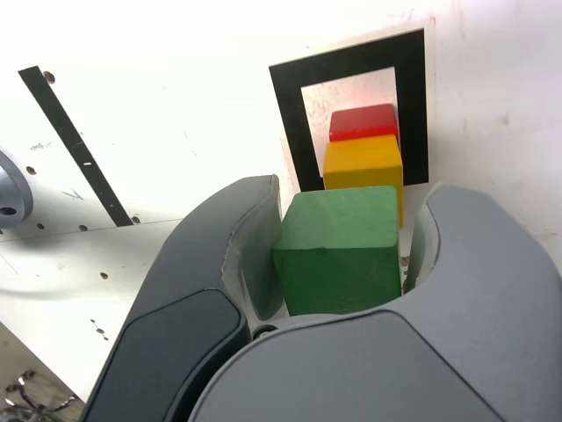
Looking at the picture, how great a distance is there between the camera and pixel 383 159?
17.7 centimetres

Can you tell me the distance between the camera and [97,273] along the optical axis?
1.261 ft

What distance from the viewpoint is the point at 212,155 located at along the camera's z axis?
274mm

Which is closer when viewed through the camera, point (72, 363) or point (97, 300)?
point (97, 300)

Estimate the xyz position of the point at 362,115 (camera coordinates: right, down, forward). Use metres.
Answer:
(0.054, -0.061, 0.220)

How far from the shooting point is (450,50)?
8.14 inches

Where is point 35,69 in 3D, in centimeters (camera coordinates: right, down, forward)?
(-18.4, -10.7, 25.7)

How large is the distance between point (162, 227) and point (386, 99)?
0.746 feet

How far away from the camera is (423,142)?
24.2cm

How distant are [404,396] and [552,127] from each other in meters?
0.25

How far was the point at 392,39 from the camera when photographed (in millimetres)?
208

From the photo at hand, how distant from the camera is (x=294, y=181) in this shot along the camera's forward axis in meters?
0.28

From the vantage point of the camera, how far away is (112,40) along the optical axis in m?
0.23

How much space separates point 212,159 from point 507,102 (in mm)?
211

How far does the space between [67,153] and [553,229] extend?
0.40 metres

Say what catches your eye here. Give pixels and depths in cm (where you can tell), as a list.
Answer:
- green cube (337, 248)
- yellow cube (363, 163): 17.8 cm
- red cube (363, 121): 21.0 cm

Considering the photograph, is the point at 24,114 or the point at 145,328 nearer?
the point at 145,328
